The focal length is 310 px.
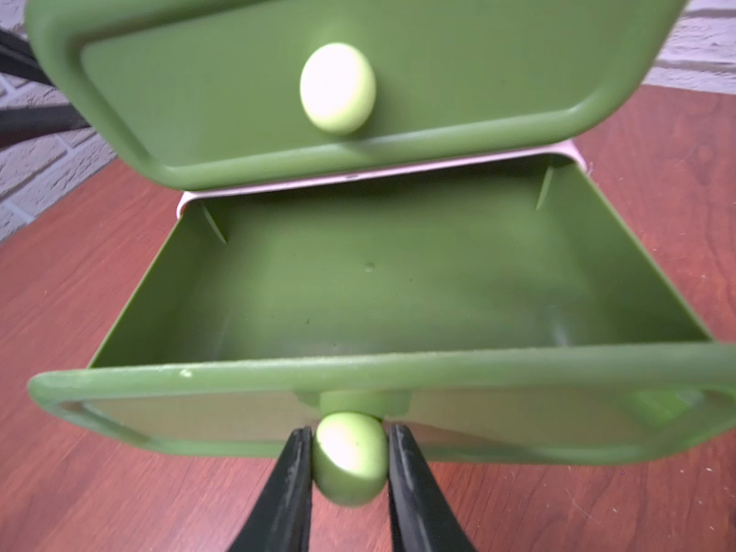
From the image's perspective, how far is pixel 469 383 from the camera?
77 millimetres

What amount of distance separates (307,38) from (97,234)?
17.02 inches

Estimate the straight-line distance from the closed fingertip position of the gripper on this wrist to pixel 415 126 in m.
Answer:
0.10

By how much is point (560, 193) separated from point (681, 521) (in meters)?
0.18

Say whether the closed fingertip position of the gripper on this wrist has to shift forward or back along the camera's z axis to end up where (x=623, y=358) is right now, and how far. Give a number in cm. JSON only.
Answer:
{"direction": "back", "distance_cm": 2.2}

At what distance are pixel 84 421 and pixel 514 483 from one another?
213 mm

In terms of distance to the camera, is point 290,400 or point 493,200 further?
point 493,200

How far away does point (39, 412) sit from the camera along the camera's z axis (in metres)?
0.25

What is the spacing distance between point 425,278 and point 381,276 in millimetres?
21

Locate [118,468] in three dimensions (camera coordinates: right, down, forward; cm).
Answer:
(-18.2, 13.1, 21.9)

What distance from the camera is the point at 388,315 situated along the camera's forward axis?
0.464 feet

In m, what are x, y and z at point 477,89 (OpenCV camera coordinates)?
(0.032, -0.052, 0.093)

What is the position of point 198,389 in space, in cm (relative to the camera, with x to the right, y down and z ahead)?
(-4.6, 2.9, 8.3)

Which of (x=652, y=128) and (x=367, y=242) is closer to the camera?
(x=367, y=242)

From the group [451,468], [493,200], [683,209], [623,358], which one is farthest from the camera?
[683,209]

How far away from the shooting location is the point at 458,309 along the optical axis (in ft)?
0.47

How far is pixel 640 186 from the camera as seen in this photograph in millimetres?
297

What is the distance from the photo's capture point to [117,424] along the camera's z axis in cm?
10.4

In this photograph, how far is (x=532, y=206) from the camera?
0.15 meters

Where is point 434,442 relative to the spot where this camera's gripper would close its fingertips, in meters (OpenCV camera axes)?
(0.027, 0.005, 0.014)

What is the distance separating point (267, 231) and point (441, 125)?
108mm

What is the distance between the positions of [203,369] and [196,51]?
82 millimetres

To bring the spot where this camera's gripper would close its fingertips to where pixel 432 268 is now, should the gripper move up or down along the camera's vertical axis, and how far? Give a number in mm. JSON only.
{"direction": "up", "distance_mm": 53}

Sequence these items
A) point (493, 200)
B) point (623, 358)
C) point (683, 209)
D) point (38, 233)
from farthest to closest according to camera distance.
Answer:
point (38, 233), point (683, 209), point (493, 200), point (623, 358)

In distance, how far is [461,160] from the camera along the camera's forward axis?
0.11 m

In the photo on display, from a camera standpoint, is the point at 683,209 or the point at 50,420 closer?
the point at 50,420

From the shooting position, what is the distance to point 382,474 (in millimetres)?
79
